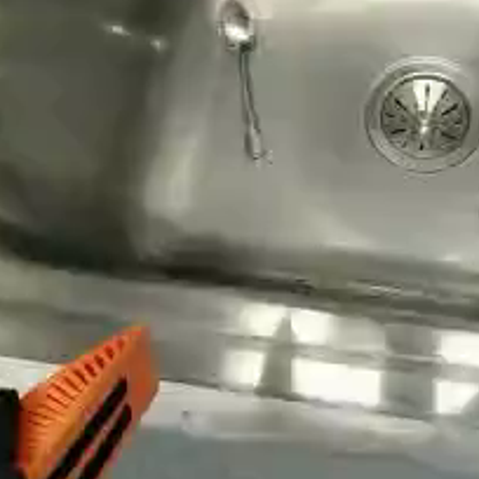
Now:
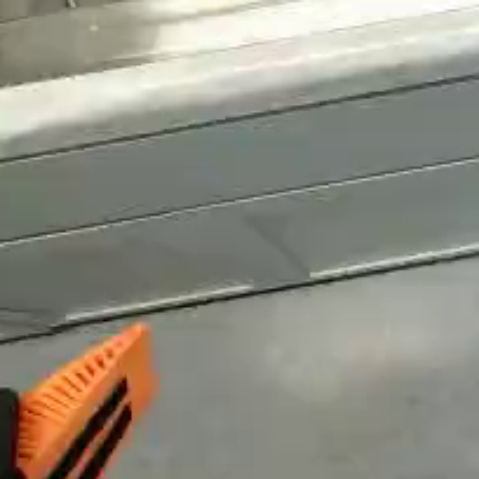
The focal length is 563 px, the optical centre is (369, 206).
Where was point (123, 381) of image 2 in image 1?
on the gripper
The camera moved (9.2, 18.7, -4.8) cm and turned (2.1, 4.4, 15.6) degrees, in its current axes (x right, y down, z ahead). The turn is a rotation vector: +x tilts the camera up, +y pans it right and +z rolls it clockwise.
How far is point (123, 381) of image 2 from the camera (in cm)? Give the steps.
Match in image 1: it moves with the camera, so can't triangulate
Depth ≈ 16.2 cm
